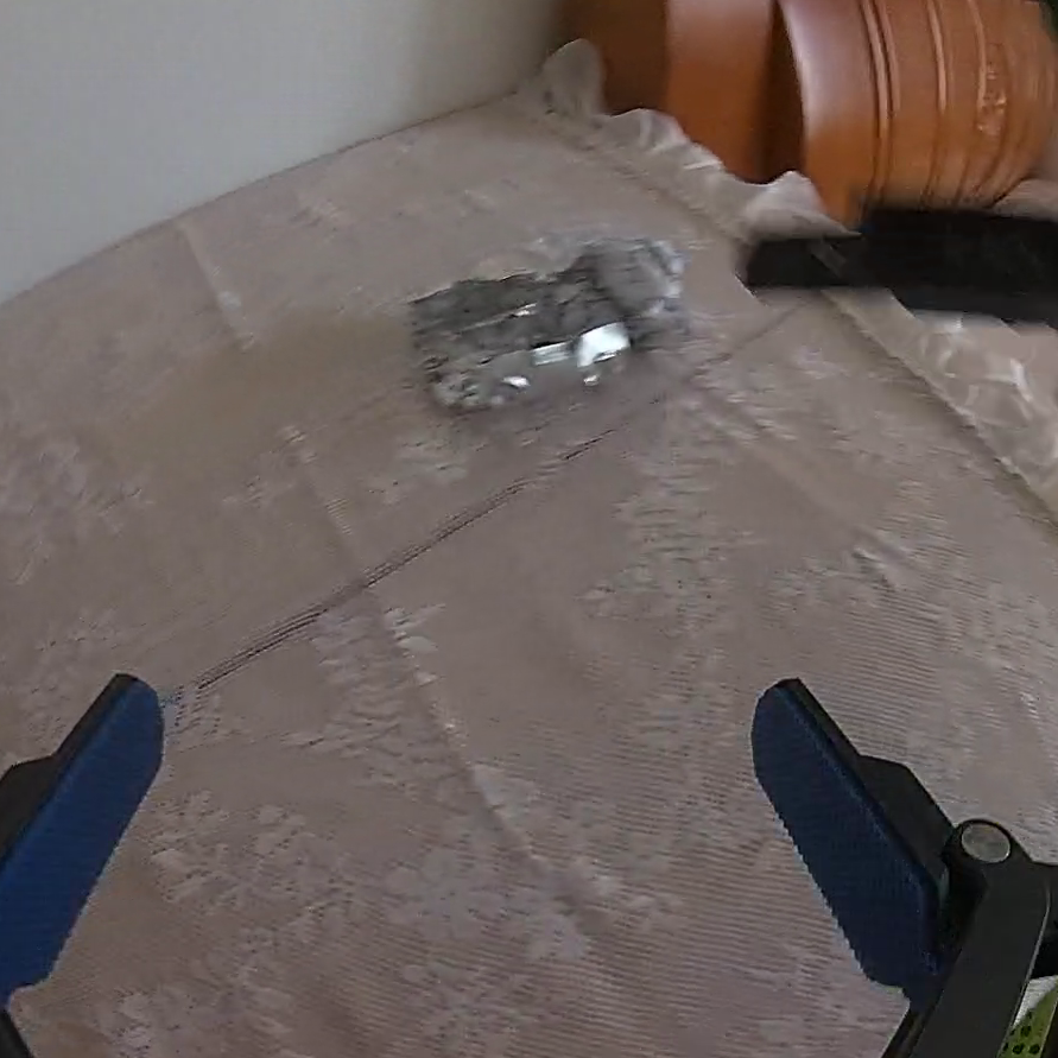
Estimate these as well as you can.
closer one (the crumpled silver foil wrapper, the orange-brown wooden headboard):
the crumpled silver foil wrapper
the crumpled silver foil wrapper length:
11.5 centimeters
